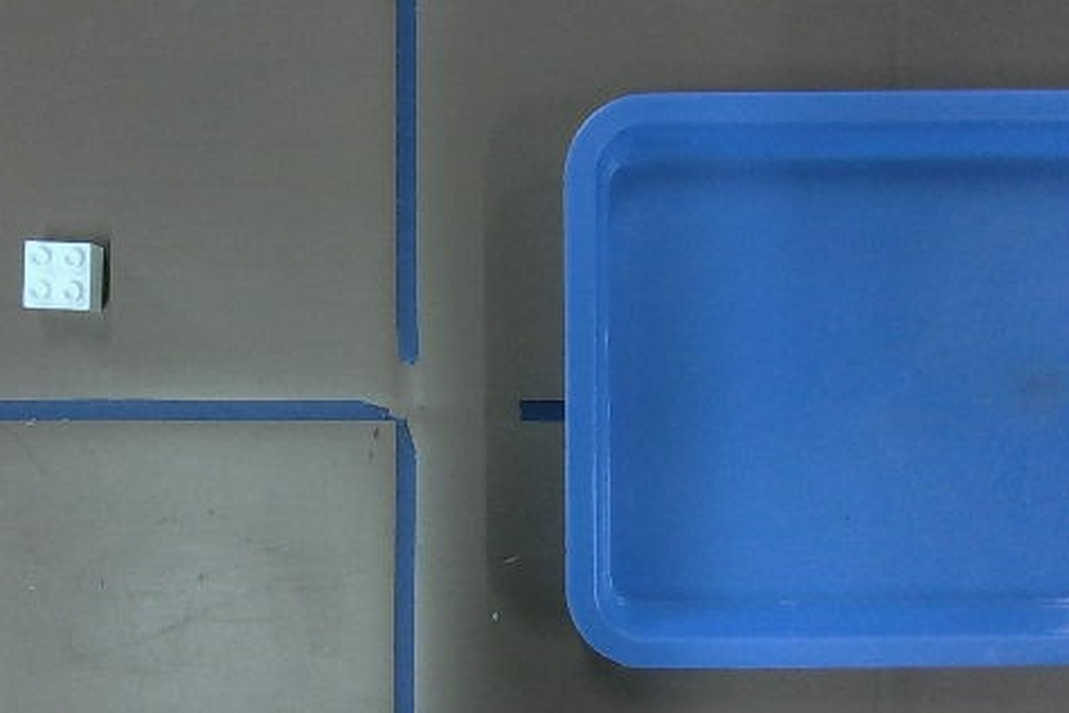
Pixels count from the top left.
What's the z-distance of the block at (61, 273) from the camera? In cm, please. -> roughly 50.5 centimeters
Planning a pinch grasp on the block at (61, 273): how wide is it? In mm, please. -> roughly 36 millimeters
